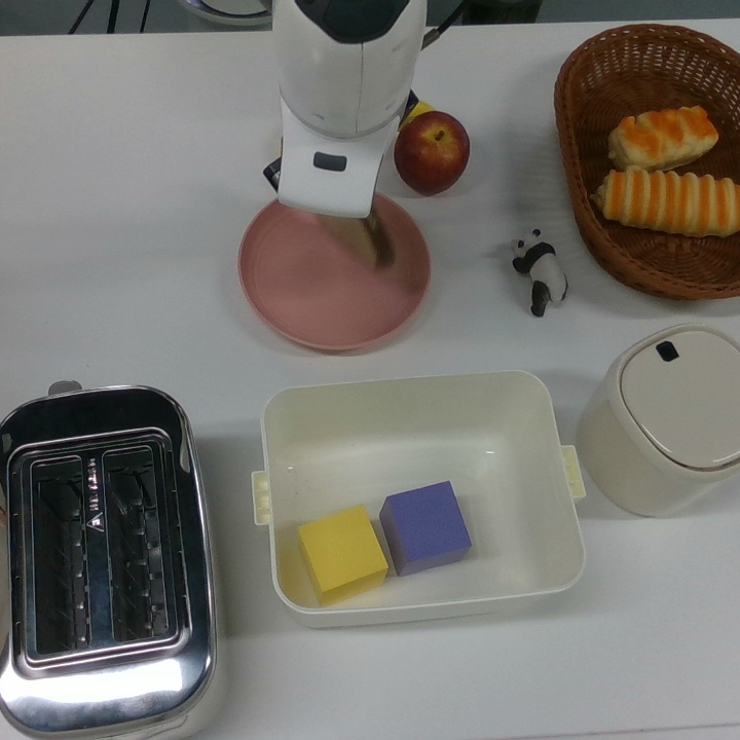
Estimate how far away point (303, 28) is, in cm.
47.2
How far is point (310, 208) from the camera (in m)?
0.613
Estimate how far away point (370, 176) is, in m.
0.603
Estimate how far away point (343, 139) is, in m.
0.595
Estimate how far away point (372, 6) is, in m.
0.463
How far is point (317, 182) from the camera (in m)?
0.604
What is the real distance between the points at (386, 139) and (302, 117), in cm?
5.7
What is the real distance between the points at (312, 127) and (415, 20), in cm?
12.7
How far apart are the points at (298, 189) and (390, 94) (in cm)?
9.8
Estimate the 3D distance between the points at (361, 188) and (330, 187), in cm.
2.0
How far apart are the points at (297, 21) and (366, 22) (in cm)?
3.5
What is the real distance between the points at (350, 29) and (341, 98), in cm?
5.9
